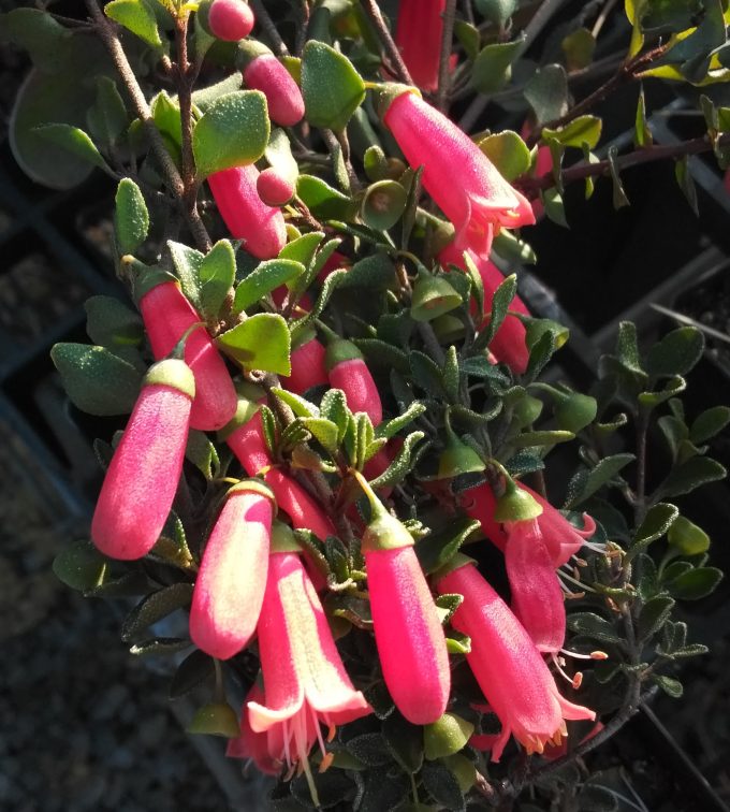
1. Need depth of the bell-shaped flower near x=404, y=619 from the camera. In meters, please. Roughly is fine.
0.18 m
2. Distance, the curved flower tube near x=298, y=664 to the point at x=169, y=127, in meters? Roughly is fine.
0.08 m
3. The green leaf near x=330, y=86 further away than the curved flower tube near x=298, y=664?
Yes
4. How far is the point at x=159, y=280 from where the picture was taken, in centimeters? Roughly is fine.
19 cm
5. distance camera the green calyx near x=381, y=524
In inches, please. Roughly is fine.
7 in
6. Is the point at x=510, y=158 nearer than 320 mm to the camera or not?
Yes
